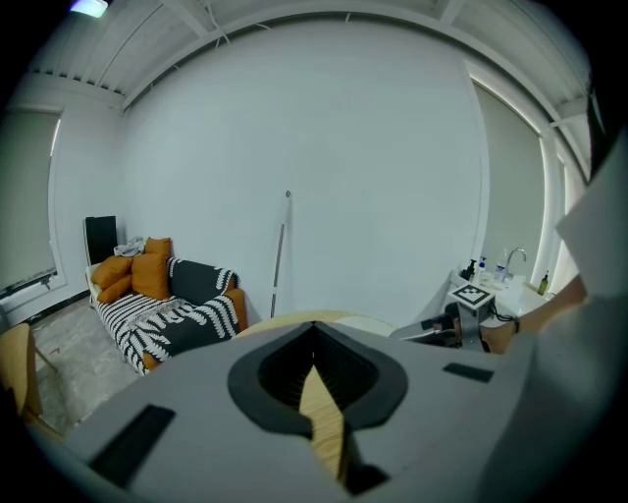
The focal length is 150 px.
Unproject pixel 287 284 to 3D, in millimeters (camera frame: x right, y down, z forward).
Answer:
(-158, 203, 860)

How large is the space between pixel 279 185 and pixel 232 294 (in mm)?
701

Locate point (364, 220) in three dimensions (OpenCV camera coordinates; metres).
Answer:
(0.257, -0.150, 0.717)

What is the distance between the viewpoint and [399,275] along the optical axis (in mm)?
752

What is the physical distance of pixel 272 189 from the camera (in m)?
0.75

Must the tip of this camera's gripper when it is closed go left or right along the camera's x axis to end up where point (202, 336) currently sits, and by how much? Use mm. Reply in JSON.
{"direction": "left", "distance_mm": 504}

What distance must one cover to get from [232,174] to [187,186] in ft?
1.34

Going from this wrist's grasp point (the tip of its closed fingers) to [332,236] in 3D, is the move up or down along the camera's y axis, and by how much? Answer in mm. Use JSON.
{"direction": "up", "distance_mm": 126}

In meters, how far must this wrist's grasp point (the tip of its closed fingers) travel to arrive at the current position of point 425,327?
0.19

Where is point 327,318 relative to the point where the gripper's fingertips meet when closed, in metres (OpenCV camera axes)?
(0.037, 0.173, 0.352)

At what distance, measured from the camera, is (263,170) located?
2.392 ft

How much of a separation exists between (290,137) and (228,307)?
0.99 metres

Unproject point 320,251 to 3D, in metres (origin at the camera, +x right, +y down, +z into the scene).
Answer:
(0.036, 0.004, 0.785)

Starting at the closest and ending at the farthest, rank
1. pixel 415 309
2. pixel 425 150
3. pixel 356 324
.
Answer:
pixel 356 324 < pixel 425 150 < pixel 415 309

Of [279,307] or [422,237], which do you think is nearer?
[422,237]

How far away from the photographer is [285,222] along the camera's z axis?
752 millimetres

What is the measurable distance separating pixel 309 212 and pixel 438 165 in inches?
29.64

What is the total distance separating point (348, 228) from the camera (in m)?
0.74

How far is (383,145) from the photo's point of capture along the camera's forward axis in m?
0.62

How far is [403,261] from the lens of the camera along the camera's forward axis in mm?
733

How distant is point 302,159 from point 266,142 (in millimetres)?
239

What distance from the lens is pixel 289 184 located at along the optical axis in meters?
0.73

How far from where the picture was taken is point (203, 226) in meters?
0.86

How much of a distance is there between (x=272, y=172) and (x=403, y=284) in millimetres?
959

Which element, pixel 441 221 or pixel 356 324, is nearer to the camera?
pixel 356 324

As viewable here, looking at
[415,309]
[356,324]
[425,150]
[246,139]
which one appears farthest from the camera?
[415,309]

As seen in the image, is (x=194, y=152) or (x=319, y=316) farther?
(x=194, y=152)
